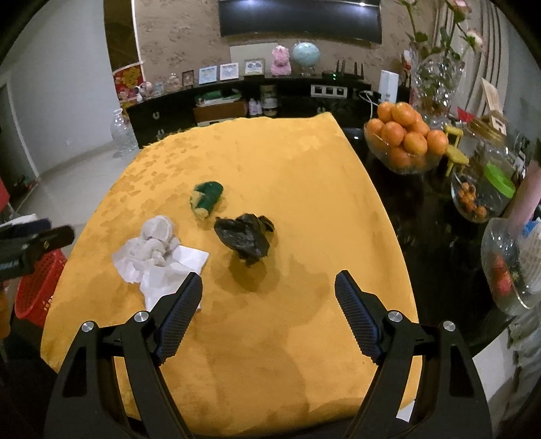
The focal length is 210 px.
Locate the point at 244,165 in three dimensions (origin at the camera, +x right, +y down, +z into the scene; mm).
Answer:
(-46, -109, 388)

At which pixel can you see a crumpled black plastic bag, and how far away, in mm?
[246, 238], 213 mm

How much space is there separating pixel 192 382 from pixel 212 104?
57.01 inches

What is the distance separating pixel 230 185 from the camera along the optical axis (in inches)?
13.62

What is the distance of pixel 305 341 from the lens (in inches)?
6.73

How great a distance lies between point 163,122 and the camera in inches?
47.16

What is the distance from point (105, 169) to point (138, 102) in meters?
0.695

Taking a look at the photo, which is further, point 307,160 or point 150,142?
point 150,142

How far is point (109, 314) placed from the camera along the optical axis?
0.606 feet

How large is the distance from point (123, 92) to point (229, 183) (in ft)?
6.371

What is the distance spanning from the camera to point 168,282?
18.5cm

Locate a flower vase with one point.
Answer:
[434,88]

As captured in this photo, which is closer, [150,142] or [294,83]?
[294,83]

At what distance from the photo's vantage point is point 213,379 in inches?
5.77

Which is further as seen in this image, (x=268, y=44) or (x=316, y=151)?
(x=268, y=44)

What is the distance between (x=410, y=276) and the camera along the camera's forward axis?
20.8 centimetres

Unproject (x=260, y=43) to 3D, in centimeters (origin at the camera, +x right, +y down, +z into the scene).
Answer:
(-6.6, -136.9, 115.2)

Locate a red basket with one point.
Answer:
[37, 287]

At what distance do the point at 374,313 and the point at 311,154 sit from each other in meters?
0.376

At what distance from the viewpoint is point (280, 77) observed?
1.039m
